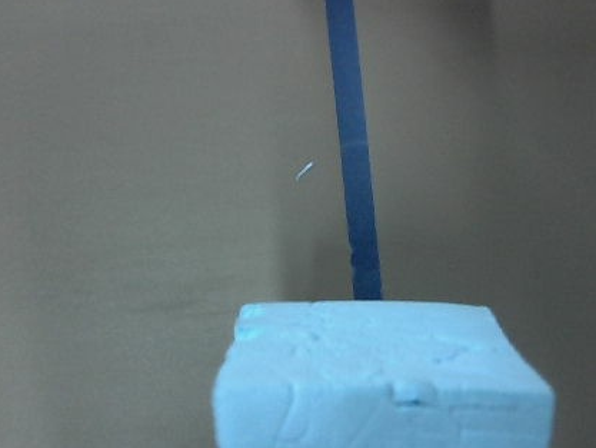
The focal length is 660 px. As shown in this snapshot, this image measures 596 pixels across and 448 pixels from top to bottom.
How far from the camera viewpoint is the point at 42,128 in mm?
235

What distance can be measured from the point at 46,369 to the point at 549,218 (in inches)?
7.23

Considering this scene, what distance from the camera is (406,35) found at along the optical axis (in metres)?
0.228

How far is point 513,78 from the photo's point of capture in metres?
0.227

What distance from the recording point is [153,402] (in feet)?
0.774

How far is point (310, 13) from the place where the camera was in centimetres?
22.9

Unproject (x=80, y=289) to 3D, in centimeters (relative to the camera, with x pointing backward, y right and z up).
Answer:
(-23.6, -7.6, -2.3)

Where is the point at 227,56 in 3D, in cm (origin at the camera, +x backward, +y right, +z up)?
(-23.1, -2.5, 5.9)

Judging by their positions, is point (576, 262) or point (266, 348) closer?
point (266, 348)

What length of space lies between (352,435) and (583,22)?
17.7 cm

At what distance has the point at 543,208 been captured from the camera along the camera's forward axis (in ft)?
0.746

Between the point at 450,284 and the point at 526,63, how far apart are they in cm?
8.1

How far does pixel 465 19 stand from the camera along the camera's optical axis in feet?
0.744

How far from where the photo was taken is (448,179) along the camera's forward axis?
9.00 inches

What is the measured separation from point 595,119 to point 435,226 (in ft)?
0.218

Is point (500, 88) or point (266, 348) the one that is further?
point (500, 88)

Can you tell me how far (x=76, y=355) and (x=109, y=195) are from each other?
0.057 meters

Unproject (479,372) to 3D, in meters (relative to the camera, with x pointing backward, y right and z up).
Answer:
(-0.121, 0.033, -0.027)

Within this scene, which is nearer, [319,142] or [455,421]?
[455,421]

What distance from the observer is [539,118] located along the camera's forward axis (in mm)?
227

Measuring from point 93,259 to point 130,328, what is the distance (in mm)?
27
